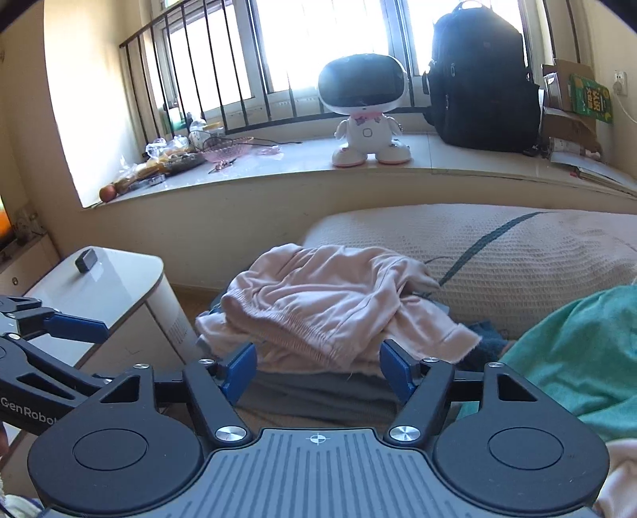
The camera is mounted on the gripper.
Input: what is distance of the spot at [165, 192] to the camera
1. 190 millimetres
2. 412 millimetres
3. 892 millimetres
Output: 3.
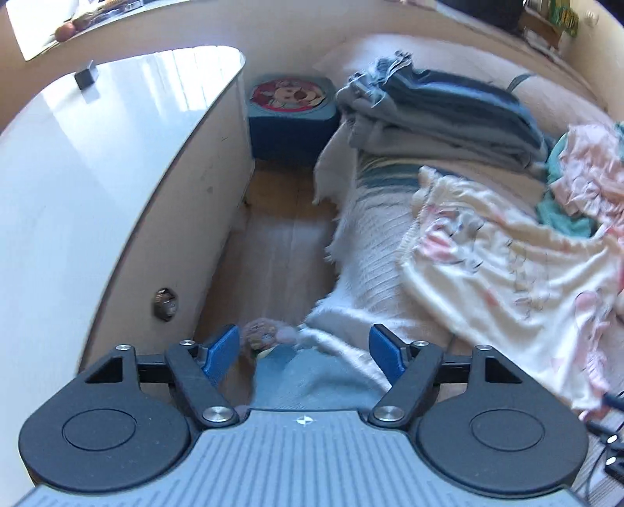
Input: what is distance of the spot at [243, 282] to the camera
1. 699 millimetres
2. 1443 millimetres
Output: 1.
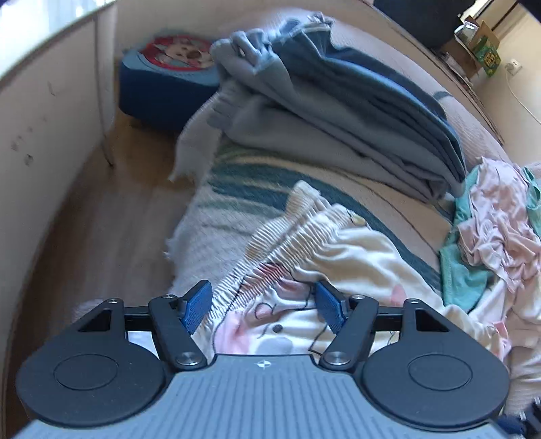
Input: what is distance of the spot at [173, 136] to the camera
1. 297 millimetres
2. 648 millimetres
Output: 2.
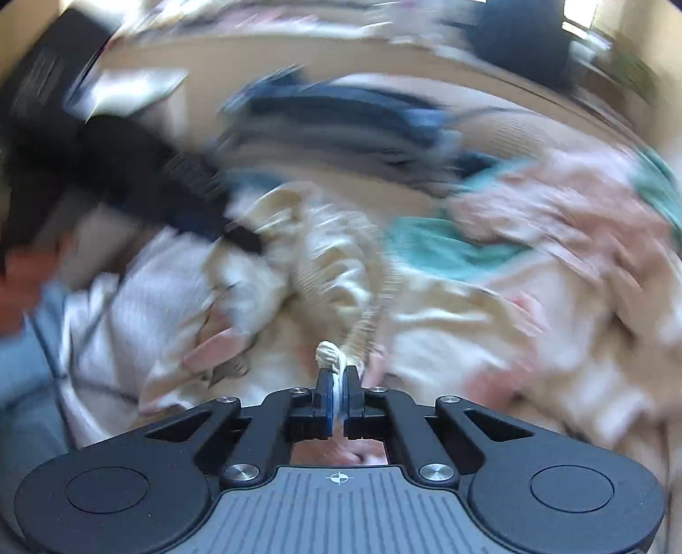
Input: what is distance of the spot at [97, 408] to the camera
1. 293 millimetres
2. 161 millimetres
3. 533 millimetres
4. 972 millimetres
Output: 2.
